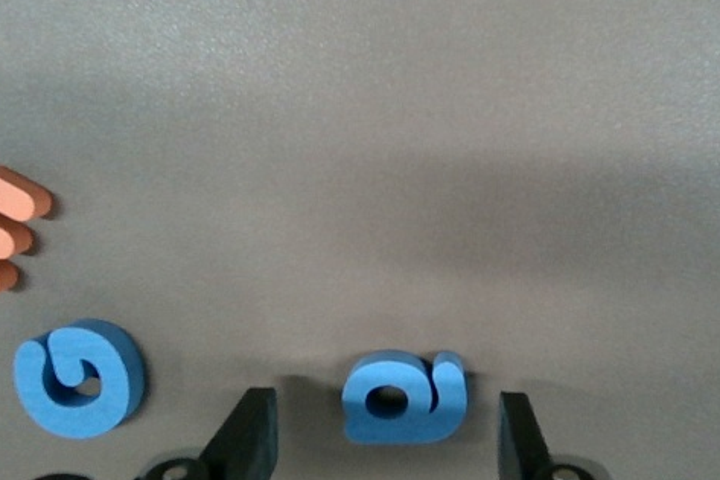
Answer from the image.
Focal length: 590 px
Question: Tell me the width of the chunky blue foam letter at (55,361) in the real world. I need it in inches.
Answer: 1.3 in

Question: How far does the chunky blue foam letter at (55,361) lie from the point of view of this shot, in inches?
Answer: 6.1 in

